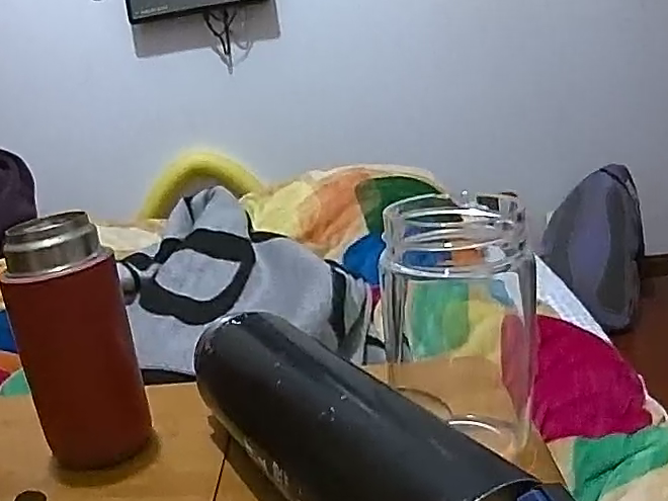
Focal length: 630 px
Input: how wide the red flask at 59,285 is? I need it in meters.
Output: 0.06m.
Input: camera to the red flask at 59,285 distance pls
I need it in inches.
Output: 11in.
